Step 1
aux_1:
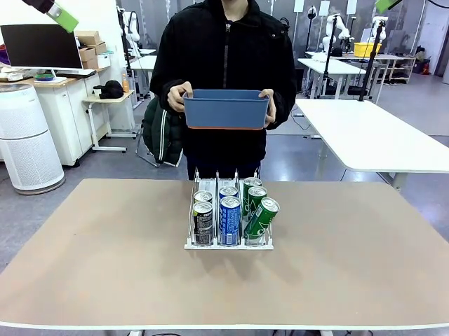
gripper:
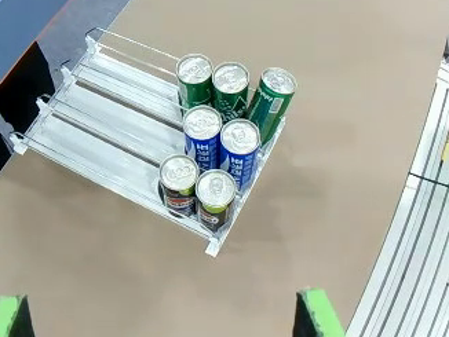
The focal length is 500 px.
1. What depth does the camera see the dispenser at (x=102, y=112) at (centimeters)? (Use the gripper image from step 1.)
80.7 centimeters
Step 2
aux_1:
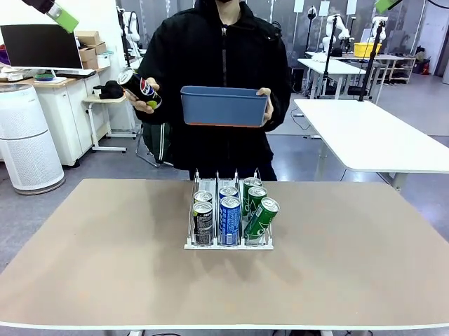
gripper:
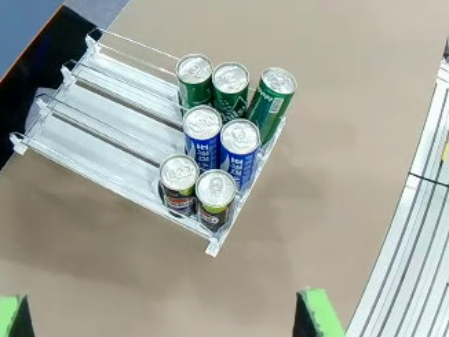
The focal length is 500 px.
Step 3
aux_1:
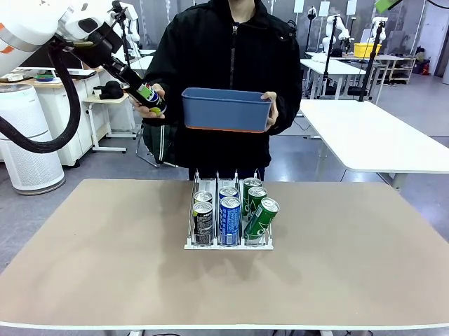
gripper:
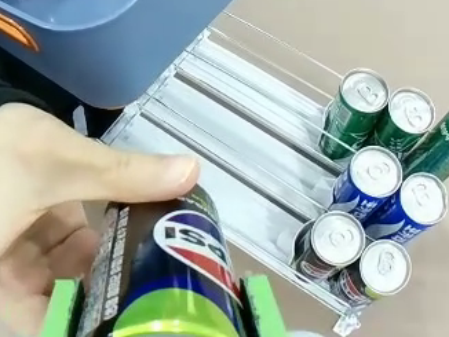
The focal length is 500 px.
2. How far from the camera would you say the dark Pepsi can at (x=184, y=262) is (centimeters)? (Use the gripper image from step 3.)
13.1 centimeters
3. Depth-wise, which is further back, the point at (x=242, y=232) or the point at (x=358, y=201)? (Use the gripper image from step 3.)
The point at (x=242, y=232)
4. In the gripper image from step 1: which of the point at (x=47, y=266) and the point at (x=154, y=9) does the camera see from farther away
The point at (x=154, y=9)
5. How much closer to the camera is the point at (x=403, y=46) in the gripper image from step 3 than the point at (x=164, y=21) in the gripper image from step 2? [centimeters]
20.8 centimeters
